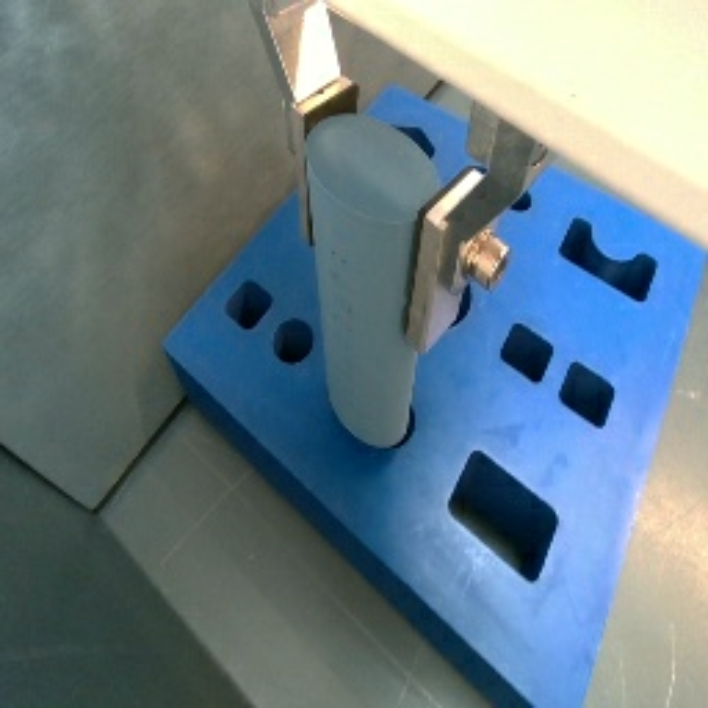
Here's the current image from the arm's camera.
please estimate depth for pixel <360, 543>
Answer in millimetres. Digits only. 192
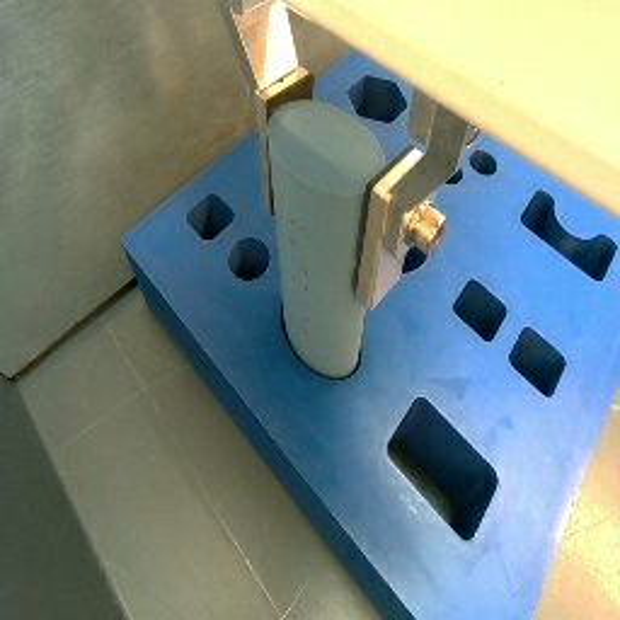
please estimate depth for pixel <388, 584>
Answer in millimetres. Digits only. 142
